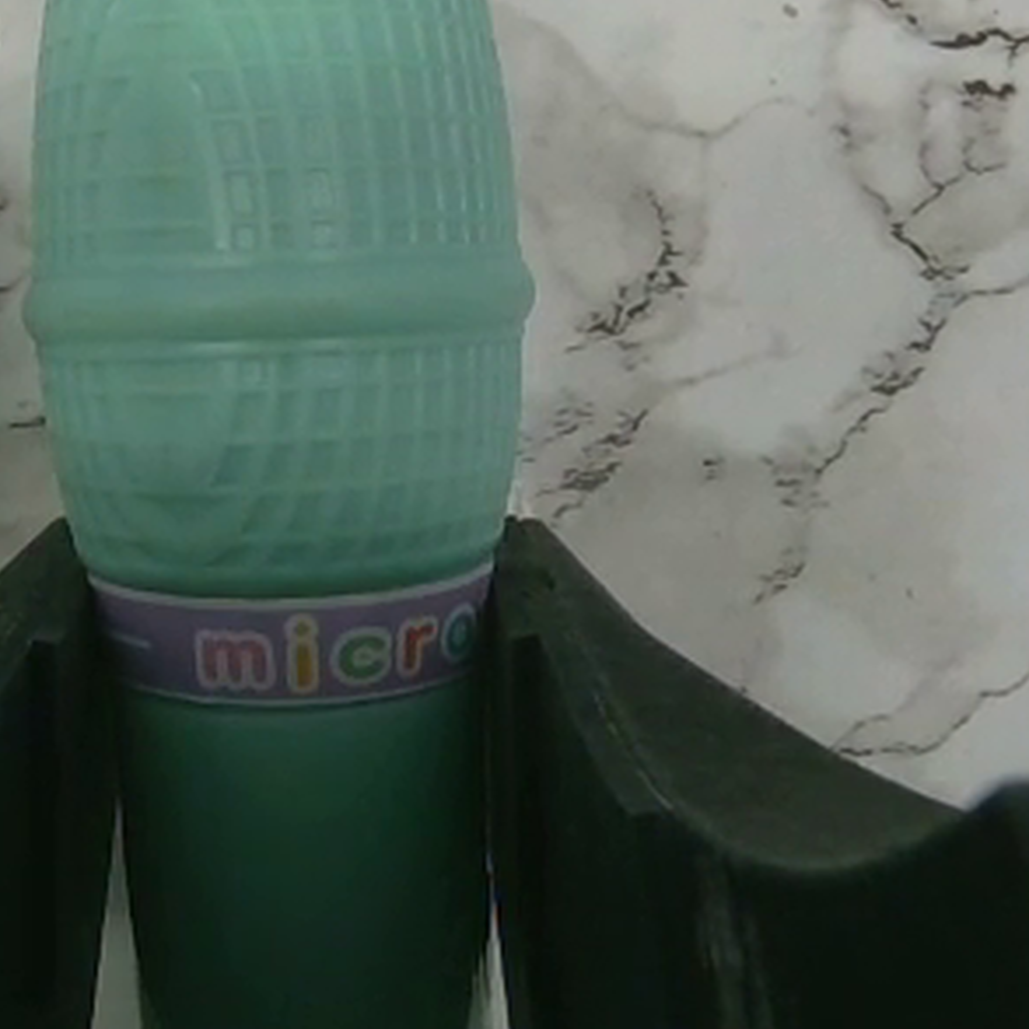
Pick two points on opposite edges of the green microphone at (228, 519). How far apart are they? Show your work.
Actual size ≈ 3.7 cm
Opposite edges: (68, 519), (502, 519)
Apparent size = 502 - 68 = 434 px
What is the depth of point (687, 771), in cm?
7.8
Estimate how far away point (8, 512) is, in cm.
15.3
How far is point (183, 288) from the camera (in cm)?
10.5
